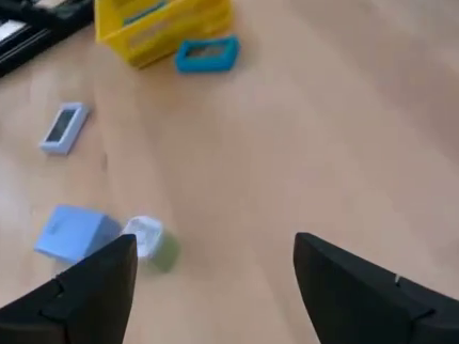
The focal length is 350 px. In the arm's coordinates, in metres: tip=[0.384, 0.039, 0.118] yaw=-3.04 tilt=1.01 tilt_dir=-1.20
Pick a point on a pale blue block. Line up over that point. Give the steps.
Pale blue block: at (79, 229)
Going straight down, the gripper lands at: (289, 332)
Gap right in the image ≈ -0.146 m
Gap up in the image ≈ 0.084 m
Image right, in the arm's axes = (cos(yaw), sin(yaw)) = (cos(-3.04), sin(-3.04)) = (-0.995, -0.101)
Image up, in the arm's axes = (-sin(yaw), cos(yaw)) = (0.101, -0.995)
Move = gap right · image right + gap up · image up = -0.146 · (-0.995, -0.101) + 0.084 · (0.101, -0.995) = (0.154, -0.069) m
New position = tip + move = (0.384, 0.039) + (0.154, -0.069) = (0.538, -0.030) m
Length of the move = √(0.154² + (-0.069)²) = 0.169 m
Lined up before the move (within 0.02 m)? 0.169 ≥ 0.02, so no
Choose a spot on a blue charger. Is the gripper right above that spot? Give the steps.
Blue charger: at (205, 55)
Going straight down, the gripper lands at: (289, 332)
Gap right in the image ≈ -0.038 m
Gap up in the image ≈ 0.270 m
Image right, in the arm's axes = (cos(yaw), sin(yaw)) = (cos(-3.04), sin(-3.04)) = (-0.995, -0.101)
Image up, in the arm's axes = (-sin(yaw), cos(yaw)) = (0.101, -0.995)
Move = gap right · image right + gap up · image up = -0.038 · (-0.995, -0.101) + 0.270 · (0.101, -0.995) = (0.065, -0.265) m
New position = tip + move = (0.384, 0.039) + (0.065, -0.265) = (0.449, -0.226) m
Length of the move = √(0.065² + (-0.265)²) = 0.273 m
Lined up (within 0.02 m)? 0.273 ≥ 0.02, so no
